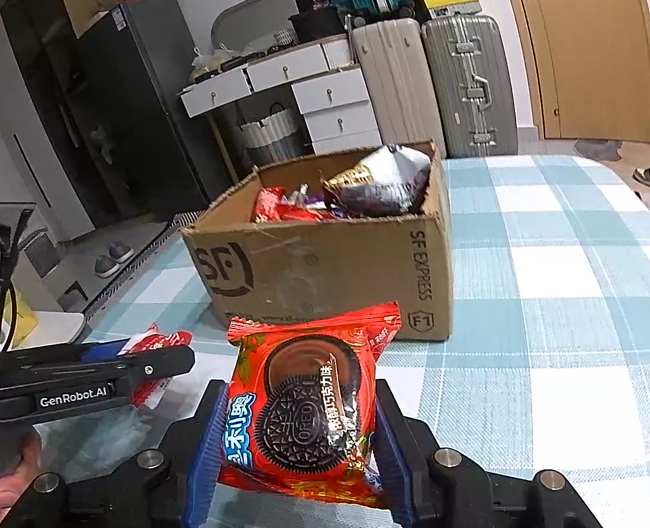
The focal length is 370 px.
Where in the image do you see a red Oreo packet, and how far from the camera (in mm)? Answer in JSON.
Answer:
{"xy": [307, 407], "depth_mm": 100}

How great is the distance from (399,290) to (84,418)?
30.9 centimetres

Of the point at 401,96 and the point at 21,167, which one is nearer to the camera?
the point at 401,96

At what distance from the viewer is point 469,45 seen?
126.3cm

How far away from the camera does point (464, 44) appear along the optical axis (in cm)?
126.6

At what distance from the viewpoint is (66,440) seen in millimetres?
248

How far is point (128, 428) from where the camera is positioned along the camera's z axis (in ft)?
0.821

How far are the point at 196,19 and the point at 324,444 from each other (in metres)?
2.587

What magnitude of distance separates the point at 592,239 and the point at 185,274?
19.29 inches

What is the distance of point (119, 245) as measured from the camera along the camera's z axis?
1.971 m

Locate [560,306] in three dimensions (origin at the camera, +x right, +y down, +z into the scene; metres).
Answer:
(0.186, 0.028, 0.241)

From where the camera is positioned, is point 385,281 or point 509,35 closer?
point 385,281

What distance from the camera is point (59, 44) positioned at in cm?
169.2

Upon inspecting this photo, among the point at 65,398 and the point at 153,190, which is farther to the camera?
the point at 153,190

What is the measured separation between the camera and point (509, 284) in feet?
0.915

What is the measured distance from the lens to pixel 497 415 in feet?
0.615

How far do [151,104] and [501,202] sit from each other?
2041 millimetres

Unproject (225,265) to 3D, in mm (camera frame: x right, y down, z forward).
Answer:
(-76, 1, 273)
